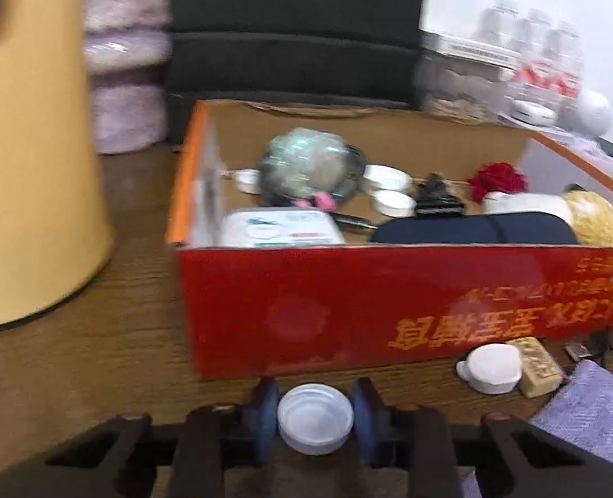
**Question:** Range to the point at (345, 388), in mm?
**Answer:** about 176 mm

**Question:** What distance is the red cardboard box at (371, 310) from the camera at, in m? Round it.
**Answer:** about 0.16 m

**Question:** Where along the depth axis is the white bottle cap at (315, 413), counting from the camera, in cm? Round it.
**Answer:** about 14 cm

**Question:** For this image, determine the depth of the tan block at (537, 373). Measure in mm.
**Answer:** about 175 mm

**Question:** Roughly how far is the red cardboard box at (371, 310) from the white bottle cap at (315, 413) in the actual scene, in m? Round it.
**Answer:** about 0.05 m

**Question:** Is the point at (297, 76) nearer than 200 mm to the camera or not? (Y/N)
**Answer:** N

